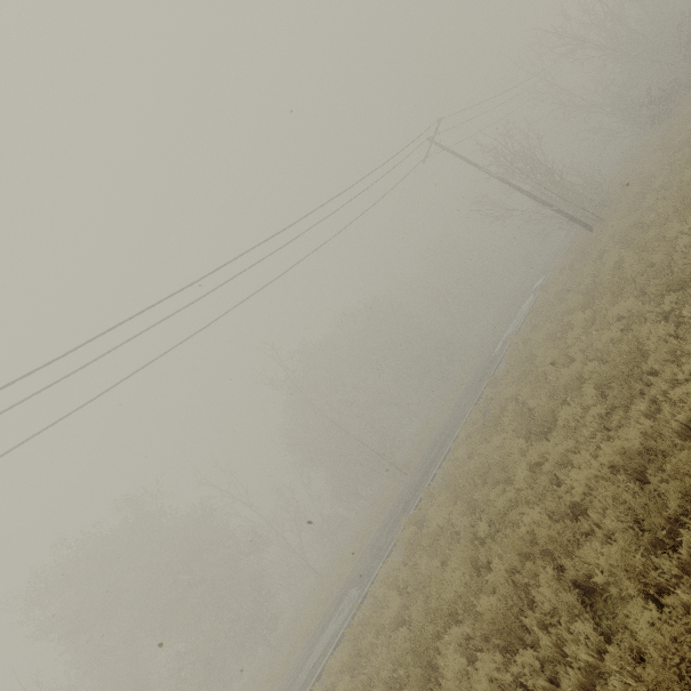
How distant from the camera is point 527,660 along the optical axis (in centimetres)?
464

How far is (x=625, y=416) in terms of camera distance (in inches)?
257

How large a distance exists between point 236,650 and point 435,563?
27.8m

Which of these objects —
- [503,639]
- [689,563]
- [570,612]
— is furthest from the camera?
[503,639]

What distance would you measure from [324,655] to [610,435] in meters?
13.7

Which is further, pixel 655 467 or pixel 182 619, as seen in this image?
pixel 182 619

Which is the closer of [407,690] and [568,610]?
[568,610]

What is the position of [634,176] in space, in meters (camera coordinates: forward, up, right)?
(19.47, 9.12, 15.64)

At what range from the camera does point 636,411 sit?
598 cm

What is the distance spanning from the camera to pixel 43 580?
25.8 meters

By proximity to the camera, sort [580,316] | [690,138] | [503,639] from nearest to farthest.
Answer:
1. [503,639]
2. [580,316]
3. [690,138]

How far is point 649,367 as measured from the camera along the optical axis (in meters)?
6.81

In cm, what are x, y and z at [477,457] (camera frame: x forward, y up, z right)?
(1258, -387, 462)

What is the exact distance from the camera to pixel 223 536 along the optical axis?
33.0 m

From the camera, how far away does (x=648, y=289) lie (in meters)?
8.99

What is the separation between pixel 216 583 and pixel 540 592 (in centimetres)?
3207

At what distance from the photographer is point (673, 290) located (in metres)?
7.61

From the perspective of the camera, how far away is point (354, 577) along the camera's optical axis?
18.1 meters

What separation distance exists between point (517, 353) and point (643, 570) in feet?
47.5

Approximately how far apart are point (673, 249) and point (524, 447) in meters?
6.10
